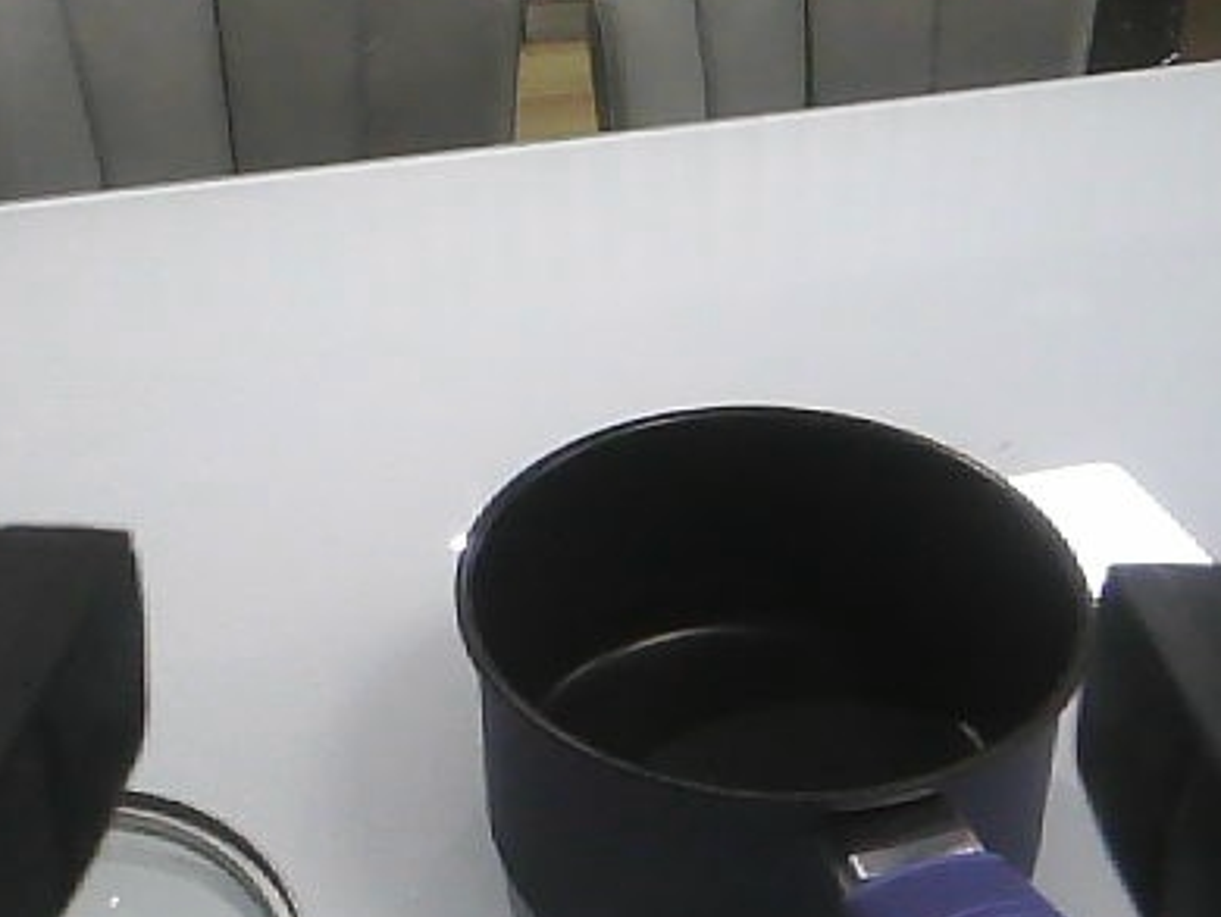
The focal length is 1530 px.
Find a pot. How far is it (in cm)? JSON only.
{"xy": [777, 640], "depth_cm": 51.4}
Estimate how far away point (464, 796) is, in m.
0.467
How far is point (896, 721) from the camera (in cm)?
48.3
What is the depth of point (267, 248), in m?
0.810
